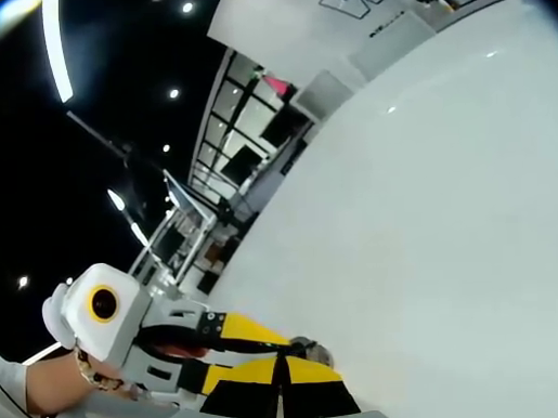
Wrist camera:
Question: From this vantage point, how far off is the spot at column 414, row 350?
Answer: 80 mm

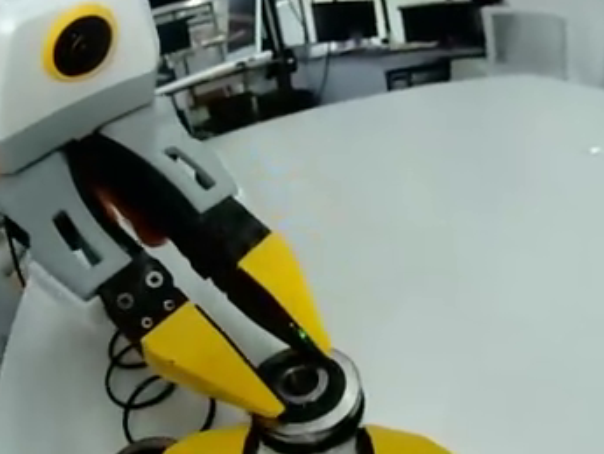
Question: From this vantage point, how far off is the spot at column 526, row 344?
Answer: 136 mm

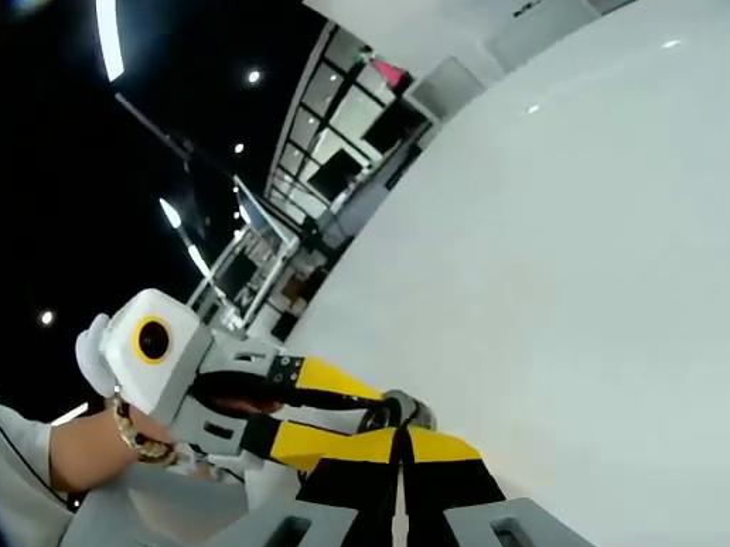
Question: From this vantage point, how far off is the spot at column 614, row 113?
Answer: 155 mm

